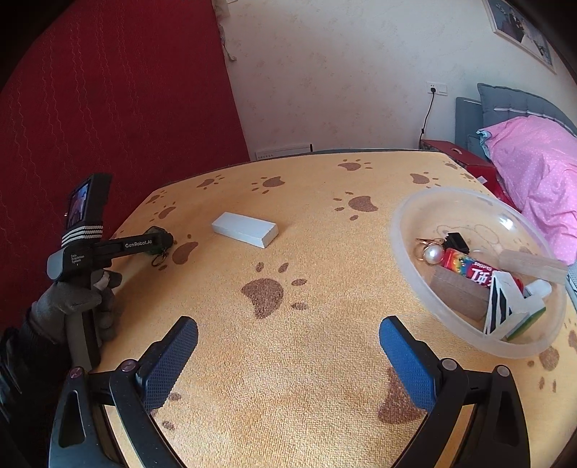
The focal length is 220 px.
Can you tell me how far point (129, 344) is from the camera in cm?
17.7

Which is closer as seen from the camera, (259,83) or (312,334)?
(312,334)

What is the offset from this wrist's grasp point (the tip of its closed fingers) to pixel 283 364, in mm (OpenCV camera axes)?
(-6, 46, 22)

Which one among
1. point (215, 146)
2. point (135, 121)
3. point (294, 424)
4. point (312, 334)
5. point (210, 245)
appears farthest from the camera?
point (215, 146)

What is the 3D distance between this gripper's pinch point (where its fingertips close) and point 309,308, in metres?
0.057

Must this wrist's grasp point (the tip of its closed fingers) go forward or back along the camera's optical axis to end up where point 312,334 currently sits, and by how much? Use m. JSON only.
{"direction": "forward", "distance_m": 0.036}

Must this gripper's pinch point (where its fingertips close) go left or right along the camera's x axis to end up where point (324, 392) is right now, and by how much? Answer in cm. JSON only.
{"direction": "right", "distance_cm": 2.3}

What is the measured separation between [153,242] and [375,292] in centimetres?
23.9

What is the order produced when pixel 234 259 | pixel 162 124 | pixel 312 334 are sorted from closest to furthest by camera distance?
pixel 312 334
pixel 234 259
pixel 162 124

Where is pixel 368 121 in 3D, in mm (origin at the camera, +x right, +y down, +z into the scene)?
(522, -892, 1233)

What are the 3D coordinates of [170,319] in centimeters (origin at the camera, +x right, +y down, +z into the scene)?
(-12.2, 6.7, 19.7)

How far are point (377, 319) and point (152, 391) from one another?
160mm

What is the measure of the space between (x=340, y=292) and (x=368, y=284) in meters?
0.027

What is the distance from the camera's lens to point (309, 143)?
1.410 meters

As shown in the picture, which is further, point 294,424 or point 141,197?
point 141,197

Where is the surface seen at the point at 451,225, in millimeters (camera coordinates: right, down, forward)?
(203, -36, 225)

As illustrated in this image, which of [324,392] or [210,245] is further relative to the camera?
[210,245]

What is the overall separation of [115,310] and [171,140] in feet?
2.168

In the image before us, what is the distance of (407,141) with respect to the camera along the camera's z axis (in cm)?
125.5

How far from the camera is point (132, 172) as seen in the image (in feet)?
1.531

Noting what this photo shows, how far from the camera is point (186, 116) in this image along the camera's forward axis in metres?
0.705

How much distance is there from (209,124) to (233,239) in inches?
36.69

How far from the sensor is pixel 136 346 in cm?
17.5

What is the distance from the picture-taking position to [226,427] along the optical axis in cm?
11.7

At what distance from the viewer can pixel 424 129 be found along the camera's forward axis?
116.7 cm

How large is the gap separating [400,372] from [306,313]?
10.8 cm

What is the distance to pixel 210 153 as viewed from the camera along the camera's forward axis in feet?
3.011
